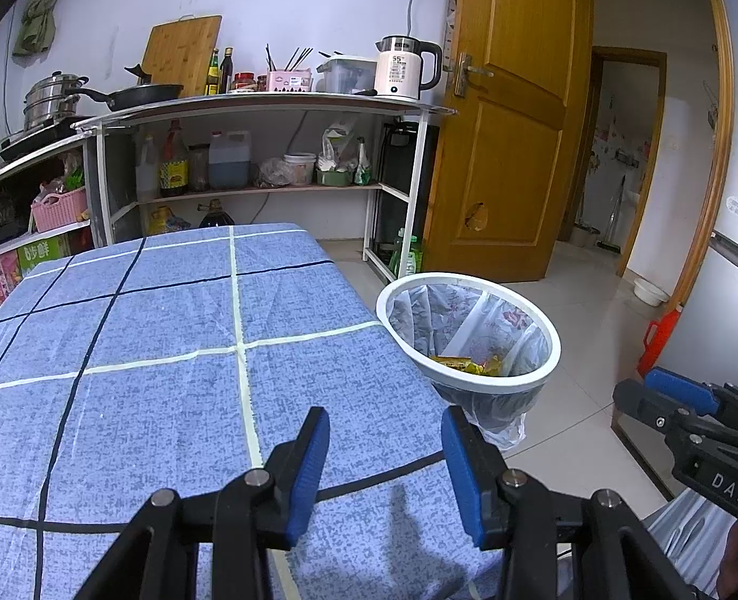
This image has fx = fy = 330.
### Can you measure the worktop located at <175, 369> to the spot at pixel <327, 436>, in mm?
I get 196 millimetres.

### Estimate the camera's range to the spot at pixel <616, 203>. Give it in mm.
Somewhere near 2746 millimetres.

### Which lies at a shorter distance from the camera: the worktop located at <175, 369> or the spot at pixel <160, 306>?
the worktop located at <175, 369>

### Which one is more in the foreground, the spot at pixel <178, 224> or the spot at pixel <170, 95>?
The nearer one is the spot at pixel <170, 95>.

